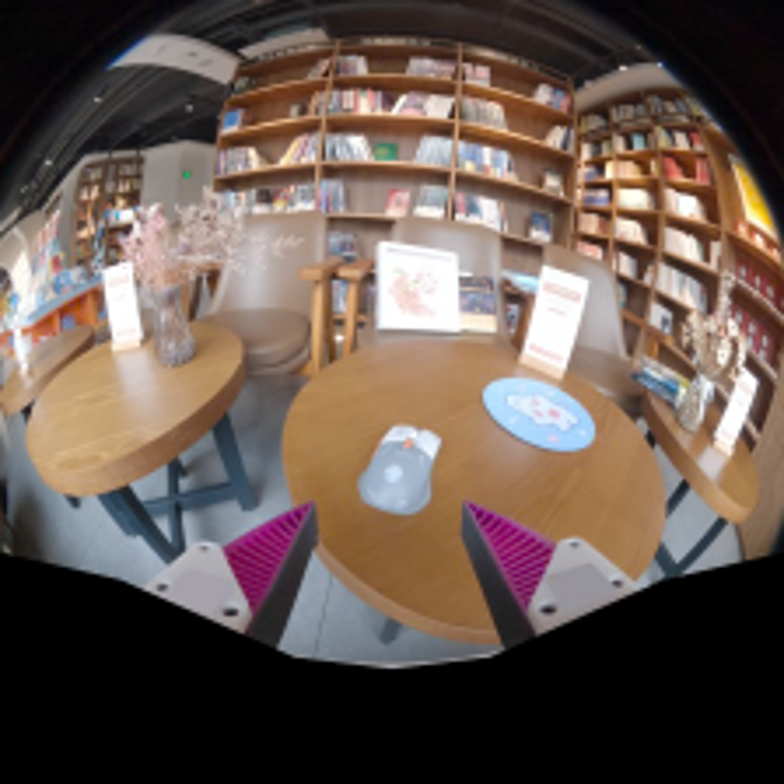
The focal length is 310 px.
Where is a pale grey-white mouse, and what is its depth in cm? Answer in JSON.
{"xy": [404, 463], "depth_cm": 28.5}
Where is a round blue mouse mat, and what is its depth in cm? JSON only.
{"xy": [540, 414], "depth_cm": 44.5}
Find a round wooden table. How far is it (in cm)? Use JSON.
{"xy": [386, 554], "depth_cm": 23.9}
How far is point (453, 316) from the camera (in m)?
1.002
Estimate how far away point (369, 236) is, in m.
2.014
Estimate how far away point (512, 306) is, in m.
2.067
